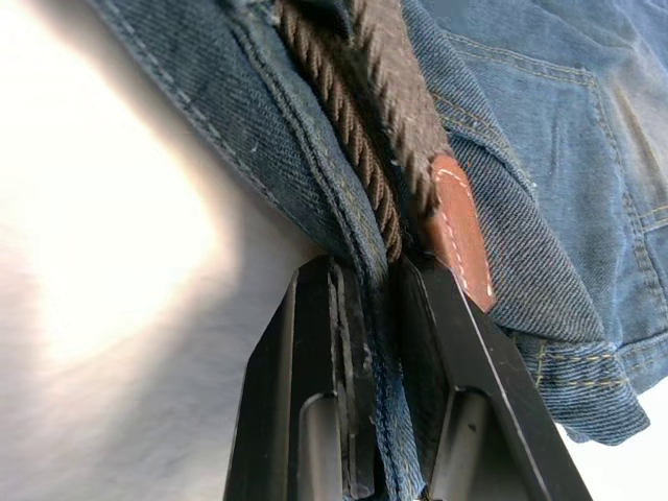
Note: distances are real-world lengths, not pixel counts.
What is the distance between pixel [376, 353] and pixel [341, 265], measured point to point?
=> Close to 19 millimetres.
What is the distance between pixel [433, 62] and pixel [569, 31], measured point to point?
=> Close to 124 millimetres.
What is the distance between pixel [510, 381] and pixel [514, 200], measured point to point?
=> Close to 67 millimetres.
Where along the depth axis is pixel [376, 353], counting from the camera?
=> 83 millimetres.
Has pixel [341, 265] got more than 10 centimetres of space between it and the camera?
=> No.
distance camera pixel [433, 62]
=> Somewhere near 119 millimetres.
